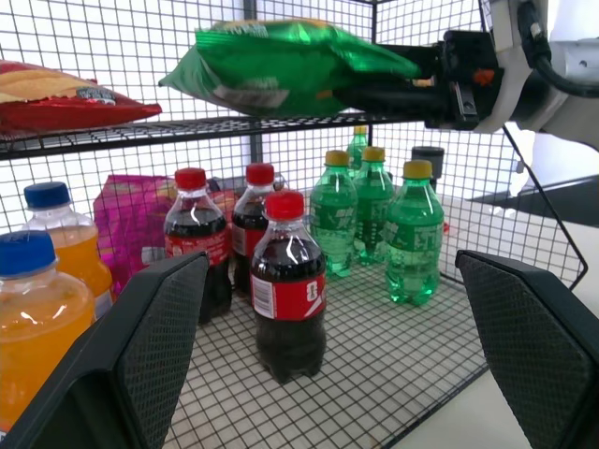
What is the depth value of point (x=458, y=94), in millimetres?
225 millimetres.
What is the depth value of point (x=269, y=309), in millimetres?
293 millimetres.
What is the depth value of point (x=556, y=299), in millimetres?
70 millimetres.
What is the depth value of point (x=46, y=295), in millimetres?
197 millimetres.
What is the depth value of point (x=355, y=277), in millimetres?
463 millimetres.
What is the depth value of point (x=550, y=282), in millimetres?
74 millimetres.
